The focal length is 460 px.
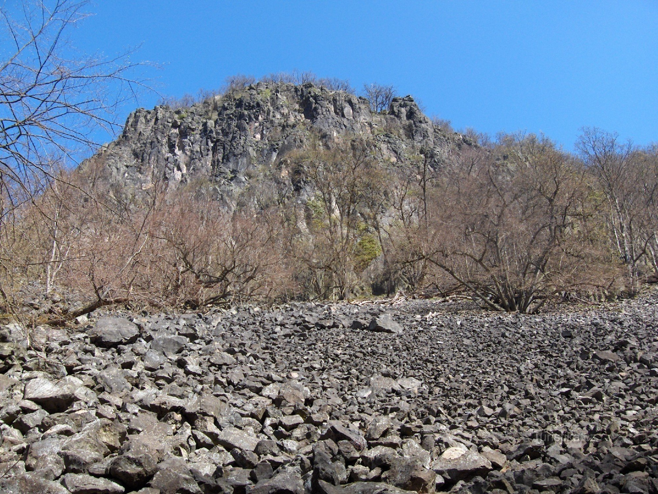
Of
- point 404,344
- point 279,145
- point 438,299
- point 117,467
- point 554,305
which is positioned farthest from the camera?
point 279,145

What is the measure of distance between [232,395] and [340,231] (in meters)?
18.0

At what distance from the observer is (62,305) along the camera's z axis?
785 cm

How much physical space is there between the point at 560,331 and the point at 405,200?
22431 mm

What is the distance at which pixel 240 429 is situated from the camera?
13.4 feet

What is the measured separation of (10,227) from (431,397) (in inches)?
215

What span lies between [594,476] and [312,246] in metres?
19.3

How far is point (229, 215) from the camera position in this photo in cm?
1828

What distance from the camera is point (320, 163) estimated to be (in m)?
23.6

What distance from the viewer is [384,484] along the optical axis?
10.3 ft

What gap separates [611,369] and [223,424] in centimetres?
472

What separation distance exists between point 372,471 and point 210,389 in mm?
2091

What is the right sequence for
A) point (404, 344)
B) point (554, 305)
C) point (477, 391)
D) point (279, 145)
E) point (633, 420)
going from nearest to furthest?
1. point (633, 420)
2. point (477, 391)
3. point (404, 344)
4. point (554, 305)
5. point (279, 145)

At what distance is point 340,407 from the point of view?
15.6 ft

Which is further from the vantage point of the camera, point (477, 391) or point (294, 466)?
point (477, 391)

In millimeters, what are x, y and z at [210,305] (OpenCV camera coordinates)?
(-3089, 1534, 11922)

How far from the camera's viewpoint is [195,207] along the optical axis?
53.7 feet

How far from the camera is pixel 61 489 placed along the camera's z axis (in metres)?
2.87

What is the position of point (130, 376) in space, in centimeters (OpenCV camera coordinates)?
(-205, 133, 470)

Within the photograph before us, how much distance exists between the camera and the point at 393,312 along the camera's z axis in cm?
1149

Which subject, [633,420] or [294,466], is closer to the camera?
[294,466]

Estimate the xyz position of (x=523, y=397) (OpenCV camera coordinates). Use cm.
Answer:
(215, 165, 504)

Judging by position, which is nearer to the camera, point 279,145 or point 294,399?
point 294,399
